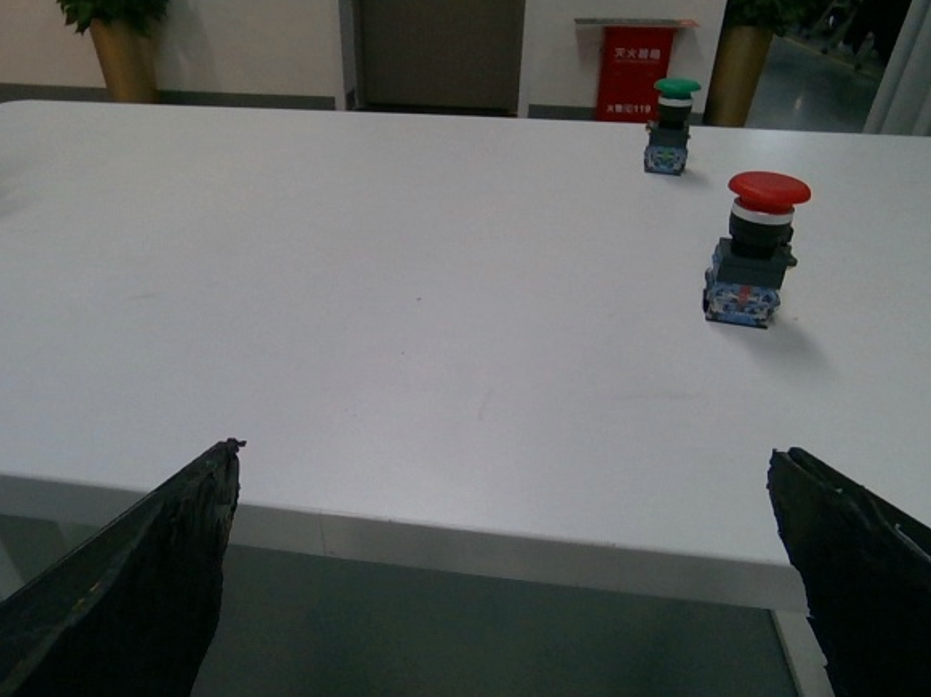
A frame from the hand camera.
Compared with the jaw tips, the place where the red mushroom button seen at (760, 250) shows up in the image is higher.
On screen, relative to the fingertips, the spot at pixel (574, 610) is lower.
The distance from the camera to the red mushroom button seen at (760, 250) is 30.9 centimetres.
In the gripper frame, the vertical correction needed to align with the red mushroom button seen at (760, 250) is 5.5 centimetres down.
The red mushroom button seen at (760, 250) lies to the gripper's right.
